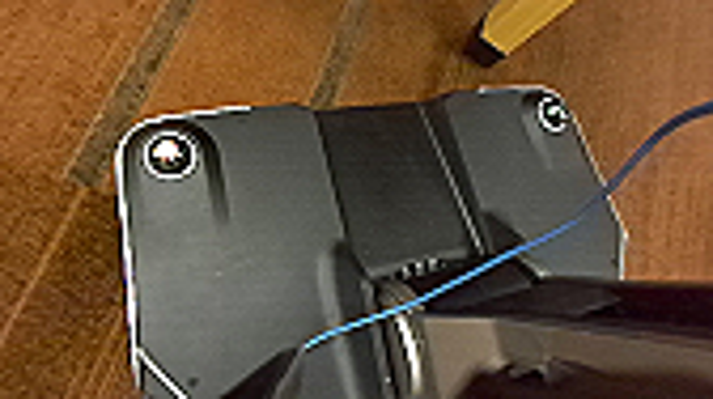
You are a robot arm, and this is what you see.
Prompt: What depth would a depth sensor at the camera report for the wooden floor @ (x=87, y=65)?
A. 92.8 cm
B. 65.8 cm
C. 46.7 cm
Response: B

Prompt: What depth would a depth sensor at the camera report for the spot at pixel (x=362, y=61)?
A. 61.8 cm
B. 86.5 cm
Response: B

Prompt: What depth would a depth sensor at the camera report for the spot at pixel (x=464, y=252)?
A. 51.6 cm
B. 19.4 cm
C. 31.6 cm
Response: A

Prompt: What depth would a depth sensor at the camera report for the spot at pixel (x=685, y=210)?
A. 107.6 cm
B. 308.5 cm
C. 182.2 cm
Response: A

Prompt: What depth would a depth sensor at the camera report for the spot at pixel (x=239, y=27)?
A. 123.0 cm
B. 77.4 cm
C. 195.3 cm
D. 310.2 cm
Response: B

